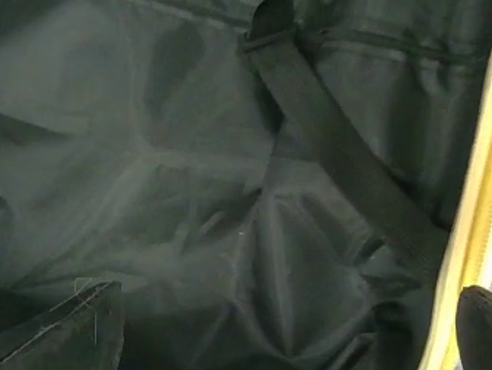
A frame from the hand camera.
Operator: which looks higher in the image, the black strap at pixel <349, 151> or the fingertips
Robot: The black strap at pixel <349, 151>.
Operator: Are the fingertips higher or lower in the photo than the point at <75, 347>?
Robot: Higher.
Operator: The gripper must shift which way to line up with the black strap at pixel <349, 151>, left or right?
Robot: Right.
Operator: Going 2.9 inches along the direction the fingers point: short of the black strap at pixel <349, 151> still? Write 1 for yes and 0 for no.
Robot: 1
